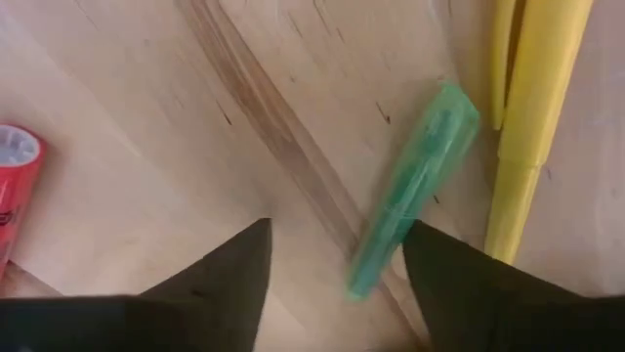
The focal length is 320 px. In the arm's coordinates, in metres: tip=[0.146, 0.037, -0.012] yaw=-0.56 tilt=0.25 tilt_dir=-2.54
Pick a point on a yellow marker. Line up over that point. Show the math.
Yellow marker: pixel (532, 137)
Where the gripper would land: (340, 222)
Error right in the image ≈ 0.047 m
Error up in the image ≈ 0.040 m
Image right, in the arm's axes = (cos(yaw), sin(yaw)) = (cos(-0.56), sin(-0.56)) = (0.847, -0.531)
Image up, in the arm's axes = (-sin(yaw), cos(yaw)) = (0.531, 0.847)
Move = error right × image right + error up × image up = 0.047 × (0.847, -0.531) + 0.040 × (0.531, 0.847) = (0.061, 0.009) m
New position = tip + move = (0.146, 0.037) + (0.061, 0.009) = (0.207, 0.046) m
Length of the move = √(0.061² + 0.009²) = 0.062 m
Lined up to begin with (within 0.02 m)? 0.062 ≥ 0.02, so no
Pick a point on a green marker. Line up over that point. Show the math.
Green marker: pixel (410, 186)
Where the gripper would land: (340, 222)
Error right in the image ≈ 0.021 m
Error up in the image ≈ 0.020 m
Image right, in the arm's axes = (cos(yaw), sin(yaw)) = (cos(-0.56), sin(-0.56)) = (0.847, -0.531)
Image up, in the arm's axes = (-sin(yaw), cos(yaw)) = (0.531, 0.847)
Move = error right × image right + error up × image up = 0.021 × (0.847, -0.531) + 0.020 × (0.531, 0.847) = (0.028, 0.006) m
New position = tip + move = (0.146, 0.037) + (0.028, 0.006) = (0.174, 0.043) m
Length of the move = √(0.028² + 0.006²) = 0.029 m
Lined up to begin with (within 0.02 m)? 0.029 ≥ 0.02, so no
